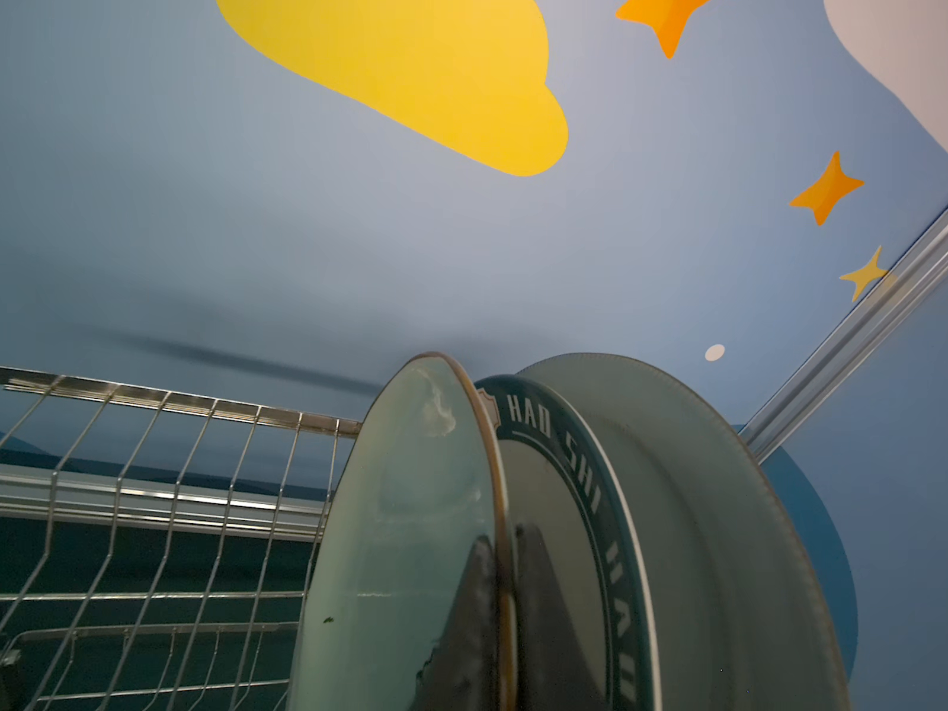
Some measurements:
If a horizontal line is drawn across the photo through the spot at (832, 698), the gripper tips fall above it.
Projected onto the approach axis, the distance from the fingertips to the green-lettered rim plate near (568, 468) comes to 1.9 inches.
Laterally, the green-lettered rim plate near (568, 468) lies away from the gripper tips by 1.1 inches right.
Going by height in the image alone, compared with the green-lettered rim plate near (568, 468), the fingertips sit lower.
